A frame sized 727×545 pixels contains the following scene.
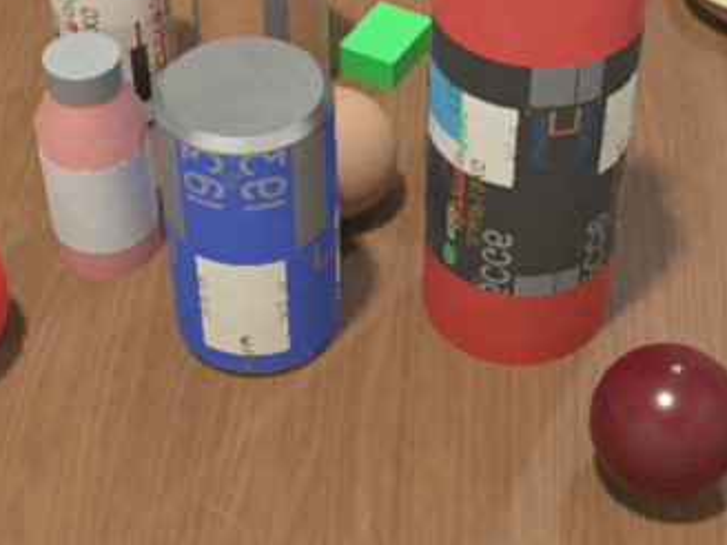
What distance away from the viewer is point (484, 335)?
646 mm

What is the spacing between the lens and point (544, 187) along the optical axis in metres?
0.586

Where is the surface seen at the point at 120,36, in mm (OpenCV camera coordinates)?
(-107, -103, 715)

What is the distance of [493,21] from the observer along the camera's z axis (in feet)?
1.770

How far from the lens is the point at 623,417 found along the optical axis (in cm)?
57.6

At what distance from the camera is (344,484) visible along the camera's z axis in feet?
2.012

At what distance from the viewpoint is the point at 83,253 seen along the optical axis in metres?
0.680

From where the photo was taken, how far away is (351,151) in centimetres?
67.5

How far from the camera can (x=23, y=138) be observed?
2.470 feet

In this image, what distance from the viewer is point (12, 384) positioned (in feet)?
2.126
